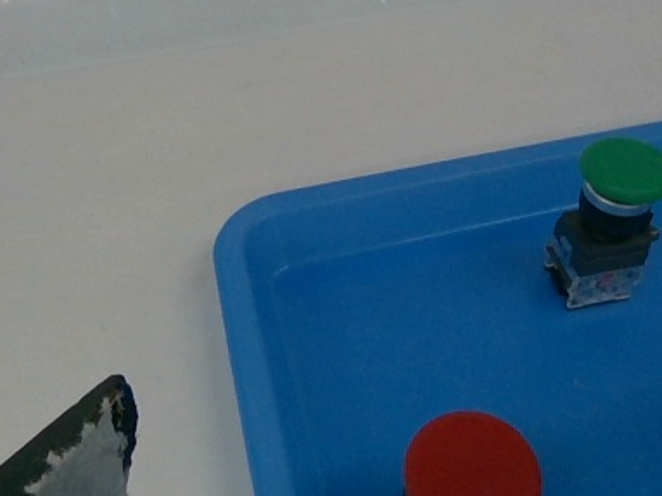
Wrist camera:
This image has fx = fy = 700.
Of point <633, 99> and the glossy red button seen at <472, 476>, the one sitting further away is point <633, 99>.
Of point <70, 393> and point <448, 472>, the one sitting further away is point <70, 393>.
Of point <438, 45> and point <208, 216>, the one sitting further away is point <438, 45>.
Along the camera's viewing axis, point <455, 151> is 40.9 centimeters out.
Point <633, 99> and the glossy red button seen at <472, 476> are 33.7 centimeters apart.
